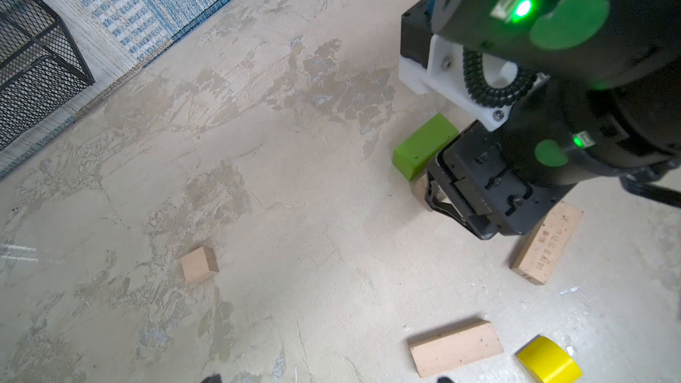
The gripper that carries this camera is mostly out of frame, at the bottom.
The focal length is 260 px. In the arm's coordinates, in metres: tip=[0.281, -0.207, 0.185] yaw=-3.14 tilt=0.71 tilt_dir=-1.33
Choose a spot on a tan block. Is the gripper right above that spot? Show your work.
Tan block: pixel (534, 265)
Going straight down, the gripper lands at: (359, 312)
Offset right in the picture ≈ 0.160 m
Offset up in the picture ≈ 0.042 m
Picture right, in the arm's axes = (cos(yaw), sin(yaw)) = (cos(-3.14), sin(-3.14)) = (-1.000, -0.002)
Picture up, in the arm's axes = (-sin(yaw), cos(yaw)) = (0.002, -1.000)
Move = offset right * picture right + offset up * picture up = 0.160 * (-1.000, -0.002) + 0.042 * (0.002, -1.000) = (-0.160, -0.042) m
Target = tip + move = (0.281, -0.207) + (-0.160, -0.042) = (0.121, -0.249) m
Length of the move = sqrt((-0.160)^2 + (-0.042)^2) = 0.165 m
Lined up (within 0.02 m)? 0.165 >= 0.02, so no
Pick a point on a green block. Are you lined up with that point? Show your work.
Green block: pixel (432, 136)
Going straight down, the gripper lands at: (359, 312)
Offset right in the picture ≈ 0.081 m
Offset up in the picture ≈ 0.164 m
Picture right, in the arm's axes = (cos(yaw), sin(yaw)) = (cos(-3.14), sin(-3.14)) = (-1.000, -0.002)
Picture up, in the arm's axes = (-sin(yaw), cos(yaw)) = (0.002, -1.000)
Move = offset right * picture right + offset up * picture up = 0.081 * (-1.000, -0.002) + 0.164 * (0.002, -1.000) = (-0.081, -0.164) m
Target = tip + move = (0.281, -0.207) + (-0.081, -0.164) = (0.200, -0.371) m
Length of the move = sqrt((-0.081)^2 + (-0.164)^2) = 0.183 m
Lined up (within 0.02 m)? 0.183 >= 0.02, so no
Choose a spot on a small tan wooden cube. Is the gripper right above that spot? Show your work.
Small tan wooden cube: pixel (198, 262)
Going straight down, the gripper lands at: (359, 312)
Offset right in the picture ≈ -0.174 m
Offset up in the picture ≈ 0.048 m
Picture right, in the arm's axes = (cos(yaw), sin(yaw)) = (cos(-3.14), sin(-3.14)) = (-1.000, -0.002)
Picture up, in the arm's axes = (-sin(yaw), cos(yaw)) = (0.002, -1.000)
Move = offset right * picture right + offset up * picture up = -0.174 * (-1.000, -0.002) + 0.048 * (0.002, -1.000) = (0.174, -0.048) m
Target = tip + move = (0.281, -0.207) + (0.174, -0.048) = (0.455, -0.255) m
Length of the move = sqrt(0.174^2 + (-0.048)^2) = 0.180 m
Lined up (within 0.02 m)? 0.180 >= 0.02, so no
